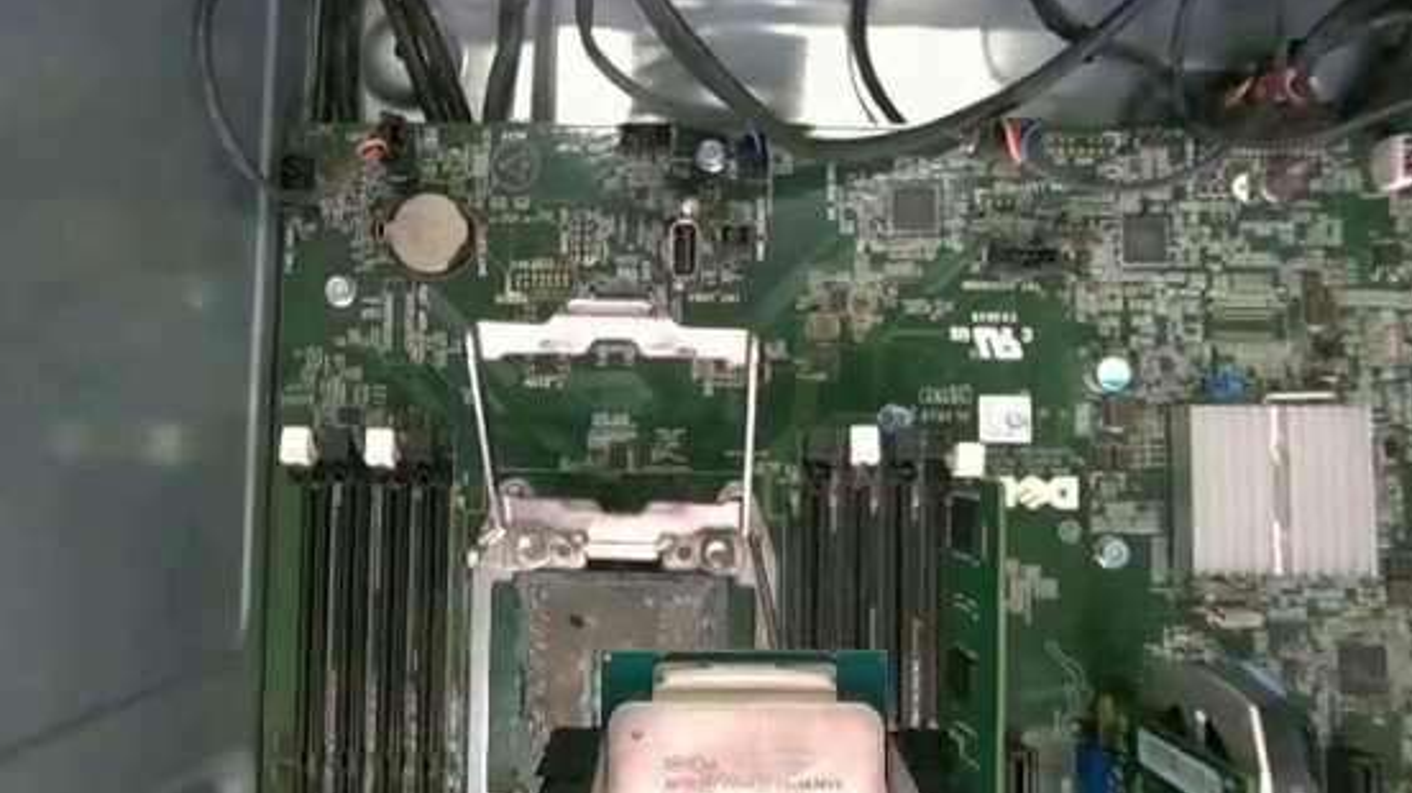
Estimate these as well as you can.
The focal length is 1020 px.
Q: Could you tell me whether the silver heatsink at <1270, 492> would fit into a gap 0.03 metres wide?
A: no
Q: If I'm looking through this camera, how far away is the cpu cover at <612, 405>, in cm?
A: around 25.5 centimetres
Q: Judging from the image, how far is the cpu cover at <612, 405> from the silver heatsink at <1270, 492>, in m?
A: around 0.158 metres
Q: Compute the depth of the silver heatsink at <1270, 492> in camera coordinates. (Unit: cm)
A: around 23.7 centimetres
